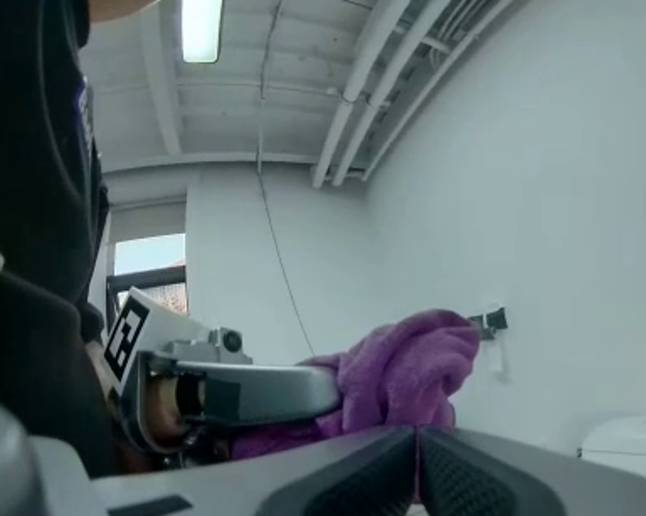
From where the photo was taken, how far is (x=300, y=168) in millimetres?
2446

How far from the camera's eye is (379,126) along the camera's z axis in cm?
218.3

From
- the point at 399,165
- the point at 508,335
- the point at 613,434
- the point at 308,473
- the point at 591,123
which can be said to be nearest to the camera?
the point at 308,473

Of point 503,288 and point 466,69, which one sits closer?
point 503,288

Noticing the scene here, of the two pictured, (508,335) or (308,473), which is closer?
(308,473)

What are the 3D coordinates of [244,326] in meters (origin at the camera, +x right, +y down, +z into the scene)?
(-0.570, 0.470, 1.834)

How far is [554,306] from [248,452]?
1.124 m

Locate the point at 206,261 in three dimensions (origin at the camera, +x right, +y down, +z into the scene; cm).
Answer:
(-87.5, 0.9, 197.3)

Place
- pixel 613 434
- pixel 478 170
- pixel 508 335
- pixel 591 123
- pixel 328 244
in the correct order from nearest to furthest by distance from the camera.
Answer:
pixel 613 434 → pixel 591 123 → pixel 508 335 → pixel 478 170 → pixel 328 244

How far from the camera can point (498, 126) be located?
3.256ft

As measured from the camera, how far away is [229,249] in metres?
2.042

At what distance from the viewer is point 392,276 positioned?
6.506 feet

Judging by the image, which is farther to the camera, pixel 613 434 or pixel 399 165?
pixel 399 165

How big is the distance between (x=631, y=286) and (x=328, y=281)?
6.226 ft

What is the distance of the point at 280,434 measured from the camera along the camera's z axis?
0.125 metres

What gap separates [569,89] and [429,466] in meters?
1.303

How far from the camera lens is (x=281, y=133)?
7.269 feet

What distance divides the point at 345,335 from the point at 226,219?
1315 mm

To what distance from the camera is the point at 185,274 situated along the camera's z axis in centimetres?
191.8

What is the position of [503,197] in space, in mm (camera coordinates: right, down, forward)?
(812, -321, 983)

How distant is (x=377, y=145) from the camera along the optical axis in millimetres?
2100

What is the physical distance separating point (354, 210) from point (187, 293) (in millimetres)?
1507

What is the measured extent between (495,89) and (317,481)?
1.550m
